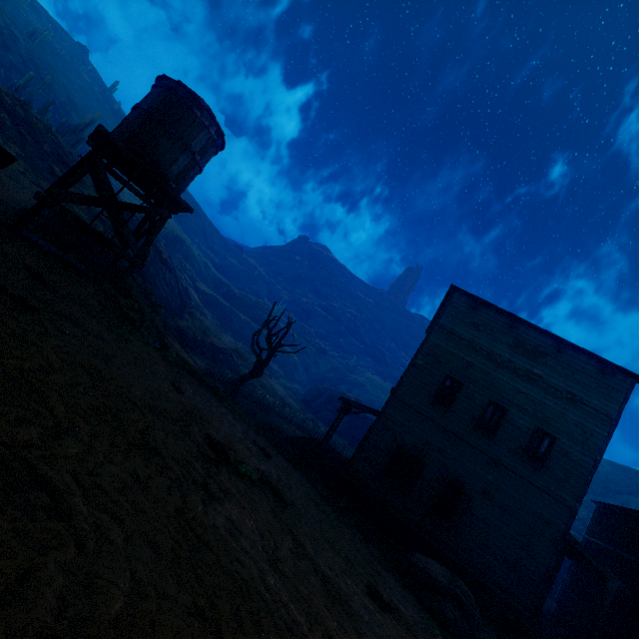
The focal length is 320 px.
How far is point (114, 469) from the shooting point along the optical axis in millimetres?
2600

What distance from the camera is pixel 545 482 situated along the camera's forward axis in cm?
1273

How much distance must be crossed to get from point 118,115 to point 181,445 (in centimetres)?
8799

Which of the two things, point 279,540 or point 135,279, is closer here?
point 279,540

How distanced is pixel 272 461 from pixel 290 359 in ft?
183

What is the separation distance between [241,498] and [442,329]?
12886 millimetres

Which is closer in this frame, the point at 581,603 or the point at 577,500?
the point at 577,500

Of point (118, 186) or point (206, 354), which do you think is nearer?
point (206, 354)

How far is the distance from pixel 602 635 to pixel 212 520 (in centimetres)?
2077

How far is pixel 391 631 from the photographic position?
529cm

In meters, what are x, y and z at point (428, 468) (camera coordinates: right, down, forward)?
(4.63, 6.33, 13.54)

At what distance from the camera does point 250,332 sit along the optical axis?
5731cm

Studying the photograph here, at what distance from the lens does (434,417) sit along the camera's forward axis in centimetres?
1412

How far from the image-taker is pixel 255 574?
9.66 ft

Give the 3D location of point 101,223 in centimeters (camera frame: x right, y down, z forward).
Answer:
(-1378, -609, 2019)

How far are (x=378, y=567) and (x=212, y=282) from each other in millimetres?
63261

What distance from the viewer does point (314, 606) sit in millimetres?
3463

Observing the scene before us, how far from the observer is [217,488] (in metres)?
4.29

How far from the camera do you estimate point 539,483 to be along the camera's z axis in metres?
12.8

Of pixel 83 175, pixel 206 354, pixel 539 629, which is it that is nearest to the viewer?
pixel 83 175

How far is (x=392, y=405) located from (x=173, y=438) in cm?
1150

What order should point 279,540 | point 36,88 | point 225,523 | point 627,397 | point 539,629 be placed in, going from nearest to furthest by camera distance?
point 225,523, point 279,540, point 539,629, point 627,397, point 36,88

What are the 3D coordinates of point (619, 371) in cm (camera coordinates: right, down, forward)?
(1266, 221, 1348)
